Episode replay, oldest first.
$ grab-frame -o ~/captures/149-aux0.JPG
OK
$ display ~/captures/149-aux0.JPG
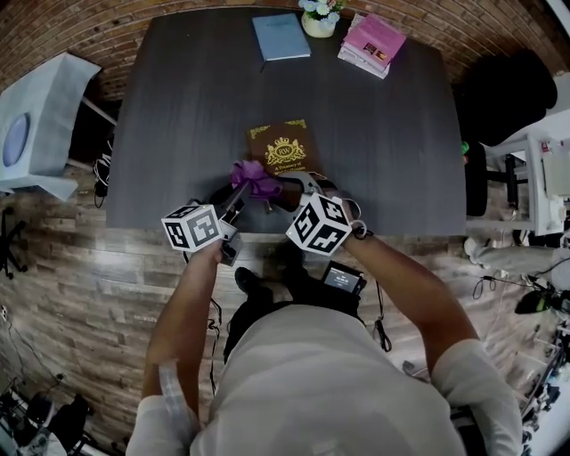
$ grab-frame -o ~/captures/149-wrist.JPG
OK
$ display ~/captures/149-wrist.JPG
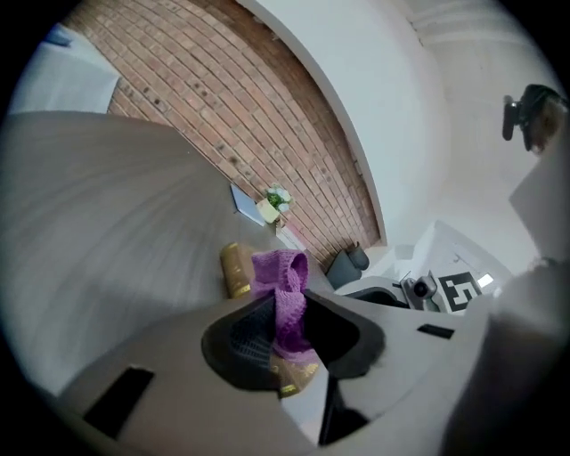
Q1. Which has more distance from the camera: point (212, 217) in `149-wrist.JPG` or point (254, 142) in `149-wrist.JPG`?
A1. Point (254, 142) in `149-wrist.JPG`

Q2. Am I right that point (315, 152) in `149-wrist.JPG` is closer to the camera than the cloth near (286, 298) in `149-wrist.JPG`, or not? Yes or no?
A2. No

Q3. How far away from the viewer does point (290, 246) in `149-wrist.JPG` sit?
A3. 25.3 inches

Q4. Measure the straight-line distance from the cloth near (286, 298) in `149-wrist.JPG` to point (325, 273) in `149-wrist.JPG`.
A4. 43.8 inches

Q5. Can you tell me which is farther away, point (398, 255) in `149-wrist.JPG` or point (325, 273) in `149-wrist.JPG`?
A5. Point (398, 255) in `149-wrist.JPG`

